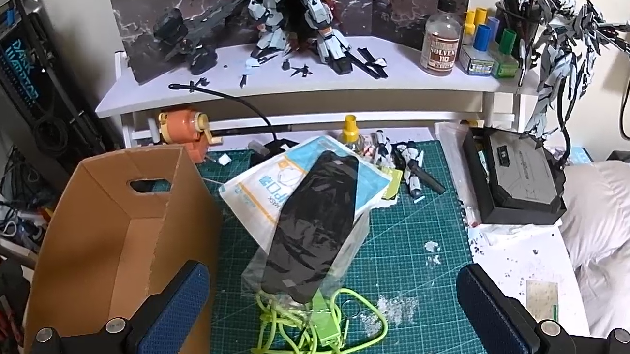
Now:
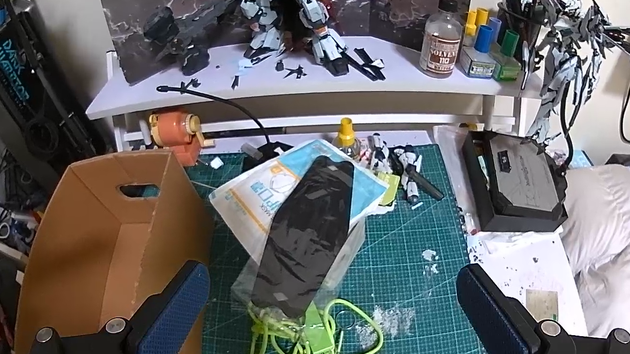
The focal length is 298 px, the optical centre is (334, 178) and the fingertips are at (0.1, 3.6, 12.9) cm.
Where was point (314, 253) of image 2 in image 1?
[321, 242]
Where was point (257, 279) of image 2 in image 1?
[266, 267]
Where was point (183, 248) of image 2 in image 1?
[193, 242]
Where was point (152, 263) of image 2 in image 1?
[163, 256]
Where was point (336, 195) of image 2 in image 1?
[341, 187]
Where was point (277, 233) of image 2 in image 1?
[285, 223]
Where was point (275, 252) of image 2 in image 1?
[284, 242]
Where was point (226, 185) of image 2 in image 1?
[235, 179]
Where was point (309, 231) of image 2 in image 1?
[316, 222]
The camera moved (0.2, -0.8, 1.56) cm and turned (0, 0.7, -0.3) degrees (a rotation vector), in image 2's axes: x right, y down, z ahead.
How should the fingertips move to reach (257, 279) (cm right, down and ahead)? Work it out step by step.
Same point in image 1: (266, 267)
Lens distortion: too large to triangulate
Depth ≈ 26.6 cm
Right of the camera ≈ -7.3 cm
Down from the camera ≈ 9.7 cm
From the fingertips = (right, down, depth) - fingertips = (-7.3, 9.7, 26.6) - (0.1, 3.6, 12.9) = (-7.4, 6.1, 13.7) cm
Between the fingers? no
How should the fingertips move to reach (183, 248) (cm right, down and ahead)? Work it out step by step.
Same point in image 1: (193, 242)
Lens distortion: too large to triangulate
Depth ≈ 30.8 cm
Right of the camera ≈ -17.5 cm
Down from the camera ≈ 8.2 cm
From the fingertips = (right, down, depth) - fingertips = (-17.5, 8.2, 30.8) - (0.1, 3.6, 12.9) = (-17.6, 4.6, 17.9) cm
Between the fingers? no
